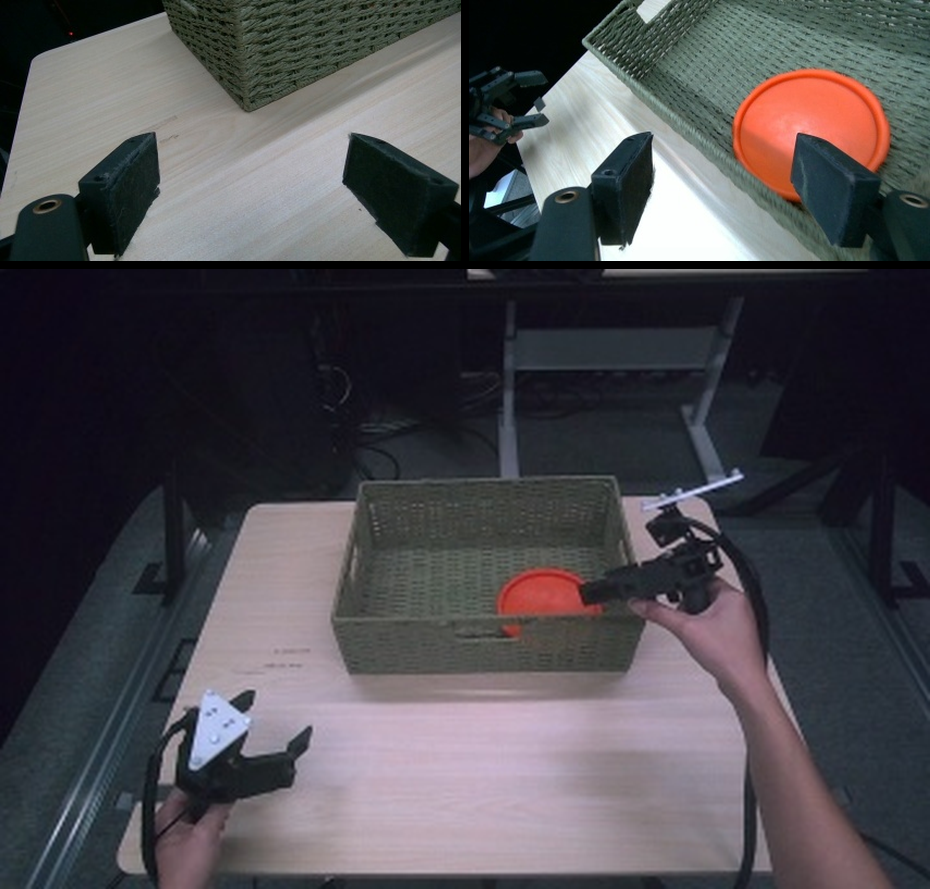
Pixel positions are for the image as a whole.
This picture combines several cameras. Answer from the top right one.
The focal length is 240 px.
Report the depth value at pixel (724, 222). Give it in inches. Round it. 10 inches
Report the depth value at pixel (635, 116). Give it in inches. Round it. 15 inches
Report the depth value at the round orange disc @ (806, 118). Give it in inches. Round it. 10 inches
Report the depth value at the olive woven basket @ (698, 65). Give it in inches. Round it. 15 inches
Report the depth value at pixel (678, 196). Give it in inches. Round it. 12 inches
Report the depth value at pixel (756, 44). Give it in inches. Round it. 14 inches
